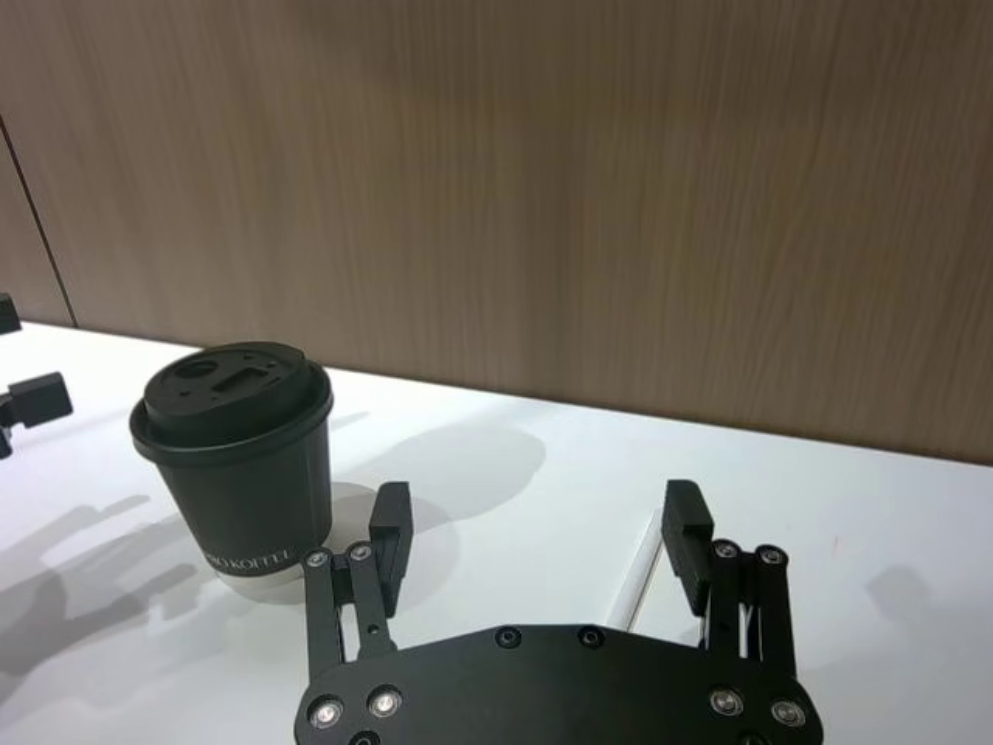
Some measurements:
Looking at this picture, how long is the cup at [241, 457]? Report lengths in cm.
11.3

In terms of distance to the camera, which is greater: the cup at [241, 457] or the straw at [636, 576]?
straw

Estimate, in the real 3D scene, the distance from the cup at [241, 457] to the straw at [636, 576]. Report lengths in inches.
7.9

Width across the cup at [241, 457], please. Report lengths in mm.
80

